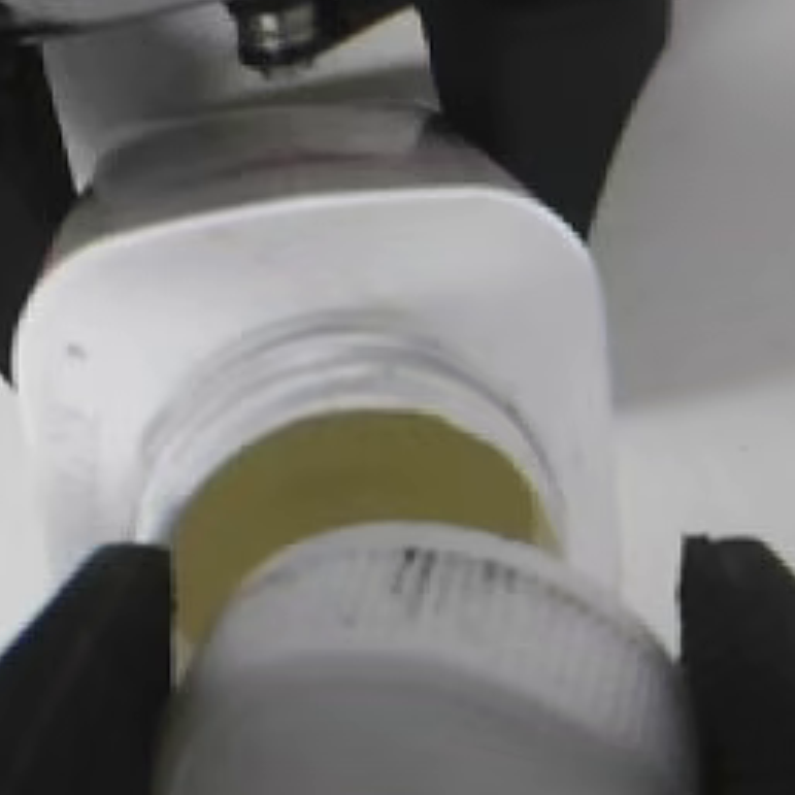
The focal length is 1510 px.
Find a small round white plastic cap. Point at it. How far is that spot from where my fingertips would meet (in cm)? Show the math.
Where the fingertips would meet: at (433, 657), depth ≈ 12.1 cm
Small round white plastic cap: at (428, 765), depth ≈ 9.9 cm
Ahead = object depth - fingertip depth = 9.9 - 12.1 = -2.2 cm
Right of the fingertips ≈ 0.0 cm
Down from the fingertips ≈ 0.2 cm
Straight-line distance = √(ahead² + right² + down²) = √((-2.2)² + 0.0² + 0.2²) = 2.2 cm
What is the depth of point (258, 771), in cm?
10.1
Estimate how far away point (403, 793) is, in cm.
10.0
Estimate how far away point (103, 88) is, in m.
0.227
